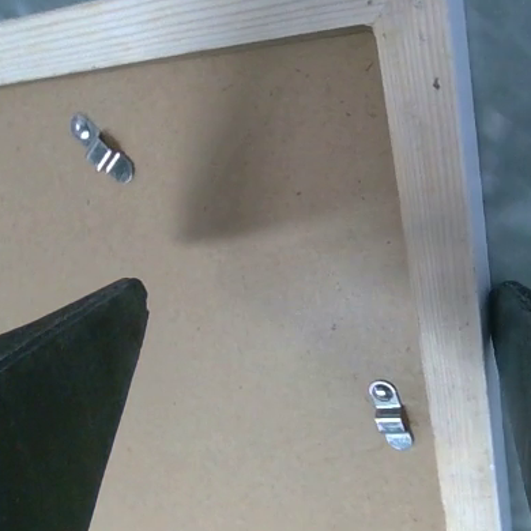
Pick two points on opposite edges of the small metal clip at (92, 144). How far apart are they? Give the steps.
Actual size ≈ 2.3 cm
Endpoints: (71, 123), (129, 180)
Size in the image = √((129 − 71)² + (180 − 123)²) = 81 px
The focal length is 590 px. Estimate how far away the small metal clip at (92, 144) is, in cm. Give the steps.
Distance from the camera = focal length × actual size ÷ size in the image = 590 × 2.3 ÷ 81 = 16.8 cm
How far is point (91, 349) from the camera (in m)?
0.12
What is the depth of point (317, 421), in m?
0.17
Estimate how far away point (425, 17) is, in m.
0.12
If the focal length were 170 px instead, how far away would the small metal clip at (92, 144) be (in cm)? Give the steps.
Distance from the camera = focal length × actual size ÷ size in the image = 170 × 2.3 ÷ 81 = 4.8 cm
